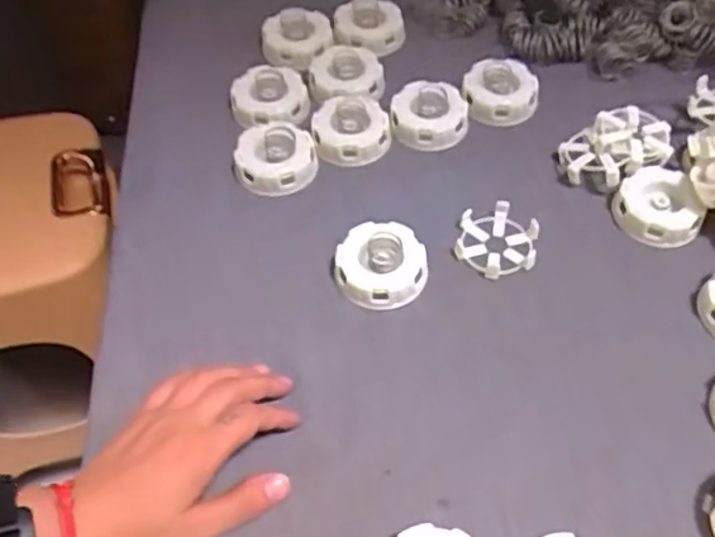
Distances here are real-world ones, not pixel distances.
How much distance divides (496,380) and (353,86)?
0.912ft

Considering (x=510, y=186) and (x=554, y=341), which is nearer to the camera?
(x=554, y=341)

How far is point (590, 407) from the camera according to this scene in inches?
18.26

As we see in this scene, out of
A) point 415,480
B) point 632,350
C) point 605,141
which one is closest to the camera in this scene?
point 415,480

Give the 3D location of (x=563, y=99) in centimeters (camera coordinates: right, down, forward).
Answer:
(17.2, -14.1, 62.6)

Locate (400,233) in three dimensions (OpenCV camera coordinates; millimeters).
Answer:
(30, -24, 520)

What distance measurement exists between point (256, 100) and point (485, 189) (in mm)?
201

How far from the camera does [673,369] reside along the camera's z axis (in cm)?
47.9

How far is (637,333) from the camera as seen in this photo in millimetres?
498

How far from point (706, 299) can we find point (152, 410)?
0.36 meters

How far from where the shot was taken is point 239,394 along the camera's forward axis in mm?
444

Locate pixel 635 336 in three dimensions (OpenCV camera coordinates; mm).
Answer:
(185, 45, 497)

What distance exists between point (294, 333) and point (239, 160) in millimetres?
150

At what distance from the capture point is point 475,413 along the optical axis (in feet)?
1.53

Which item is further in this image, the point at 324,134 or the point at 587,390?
the point at 324,134

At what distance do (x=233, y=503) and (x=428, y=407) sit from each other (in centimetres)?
12.9

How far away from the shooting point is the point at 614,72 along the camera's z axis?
646mm

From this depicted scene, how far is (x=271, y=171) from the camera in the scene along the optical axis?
57.5cm

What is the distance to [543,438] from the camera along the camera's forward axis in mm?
454

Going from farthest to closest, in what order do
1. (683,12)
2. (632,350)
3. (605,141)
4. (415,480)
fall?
(683,12) → (605,141) → (632,350) → (415,480)

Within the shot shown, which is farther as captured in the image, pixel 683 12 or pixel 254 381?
pixel 683 12

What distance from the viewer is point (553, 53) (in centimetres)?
66.3

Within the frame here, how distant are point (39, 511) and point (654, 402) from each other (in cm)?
35.5
